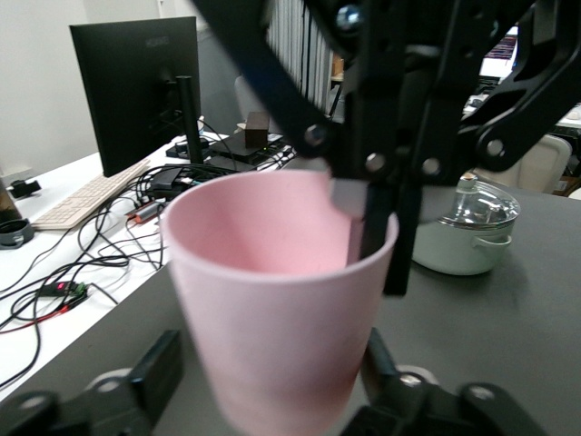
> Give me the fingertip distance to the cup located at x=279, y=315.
approximately 8.7 cm
